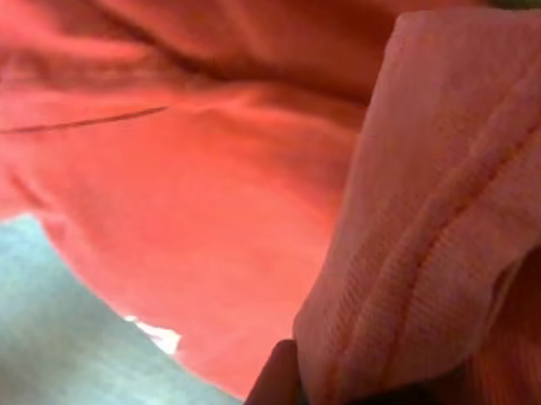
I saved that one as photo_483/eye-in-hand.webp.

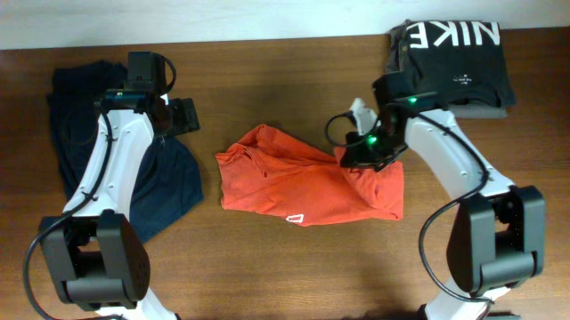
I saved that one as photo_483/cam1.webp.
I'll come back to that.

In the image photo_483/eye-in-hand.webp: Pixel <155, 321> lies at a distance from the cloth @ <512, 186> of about 0.189 meters.
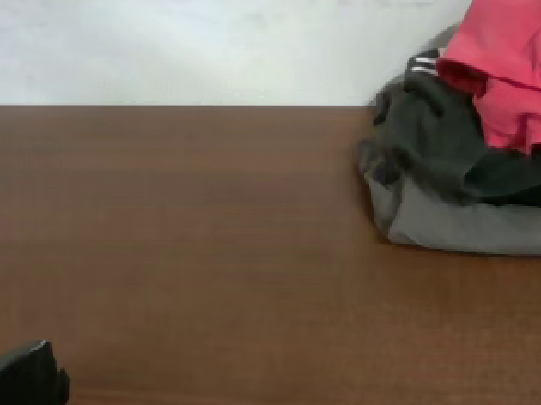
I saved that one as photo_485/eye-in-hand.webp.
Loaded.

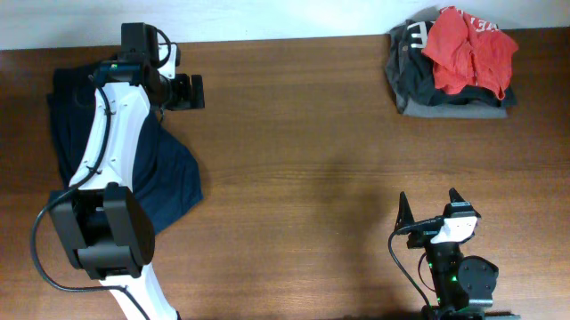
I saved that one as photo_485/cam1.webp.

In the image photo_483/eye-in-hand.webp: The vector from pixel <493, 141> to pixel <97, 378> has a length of 0.288 meters.
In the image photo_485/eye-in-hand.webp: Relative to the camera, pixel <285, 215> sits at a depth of 0.446 meters.
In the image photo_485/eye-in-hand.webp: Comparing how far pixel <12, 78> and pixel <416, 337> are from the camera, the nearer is pixel <416, 337>.
